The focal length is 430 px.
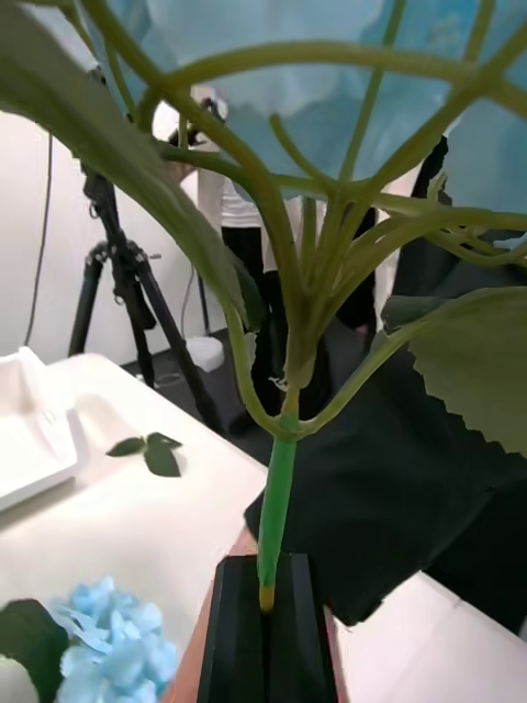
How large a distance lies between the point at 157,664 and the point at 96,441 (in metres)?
0.419

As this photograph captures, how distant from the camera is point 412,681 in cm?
35.4

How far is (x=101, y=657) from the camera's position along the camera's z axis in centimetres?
30.9

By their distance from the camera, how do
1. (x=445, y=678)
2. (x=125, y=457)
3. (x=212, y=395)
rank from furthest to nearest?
(x=212, y=395) > (x=125, y=457) > (x=445, y=678)

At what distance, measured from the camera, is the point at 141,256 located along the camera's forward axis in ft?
3.619

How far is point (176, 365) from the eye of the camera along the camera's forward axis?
253.0 centimetres

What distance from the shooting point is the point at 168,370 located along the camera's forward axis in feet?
8.123

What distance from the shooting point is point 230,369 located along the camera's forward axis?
2.506 metres

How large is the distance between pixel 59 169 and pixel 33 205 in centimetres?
19.8

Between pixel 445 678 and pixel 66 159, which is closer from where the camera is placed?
pixel 445 678

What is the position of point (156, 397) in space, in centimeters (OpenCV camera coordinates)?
(-19.0, 8.3, 81.1)

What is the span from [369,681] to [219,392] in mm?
1942

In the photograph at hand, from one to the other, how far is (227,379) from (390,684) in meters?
2.072

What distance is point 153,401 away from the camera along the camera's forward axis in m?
0.799

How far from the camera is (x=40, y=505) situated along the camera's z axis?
0.576 m

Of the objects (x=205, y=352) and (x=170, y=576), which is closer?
(x=170, y=576)

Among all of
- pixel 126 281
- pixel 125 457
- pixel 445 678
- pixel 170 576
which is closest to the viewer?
pixel 445 678

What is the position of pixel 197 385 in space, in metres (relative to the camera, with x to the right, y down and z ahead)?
(-0.174, 0.092, 1.239)

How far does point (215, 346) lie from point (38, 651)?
2.288m

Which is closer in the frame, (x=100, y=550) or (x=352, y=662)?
(x=352, y=662)

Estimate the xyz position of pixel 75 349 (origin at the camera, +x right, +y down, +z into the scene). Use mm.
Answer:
(-477, -8, 1124)

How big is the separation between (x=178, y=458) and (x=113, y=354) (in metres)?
1.807

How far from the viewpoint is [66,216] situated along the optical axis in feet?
6.443
